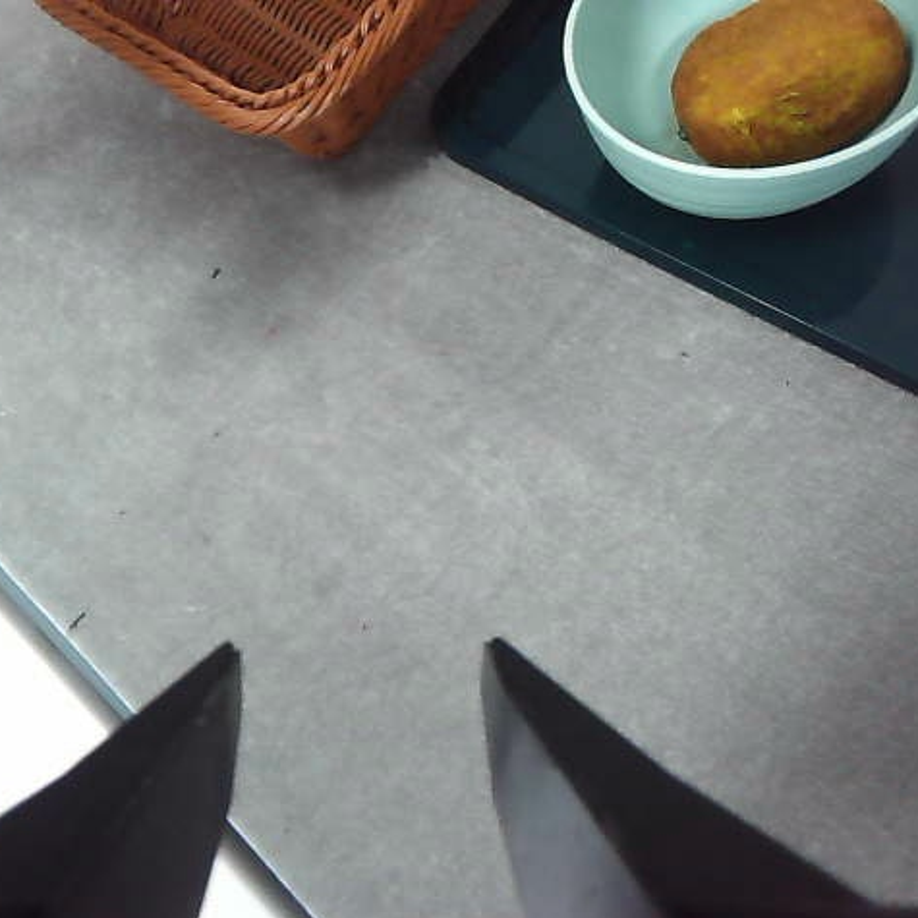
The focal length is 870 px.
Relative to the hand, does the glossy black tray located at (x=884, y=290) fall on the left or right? right
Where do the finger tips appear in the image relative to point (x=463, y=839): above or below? above
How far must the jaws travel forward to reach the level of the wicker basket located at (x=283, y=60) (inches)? 13.4
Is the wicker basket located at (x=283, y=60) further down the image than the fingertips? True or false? false
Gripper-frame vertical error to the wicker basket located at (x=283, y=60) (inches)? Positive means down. -3.9
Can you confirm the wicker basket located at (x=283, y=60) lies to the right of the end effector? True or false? false
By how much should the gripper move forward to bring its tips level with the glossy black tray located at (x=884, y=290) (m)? 0.188
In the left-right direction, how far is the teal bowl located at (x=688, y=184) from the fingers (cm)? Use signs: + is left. -10.3
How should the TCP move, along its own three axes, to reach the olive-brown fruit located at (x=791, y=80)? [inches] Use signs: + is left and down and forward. (-5.4, -3.3, 7.9)
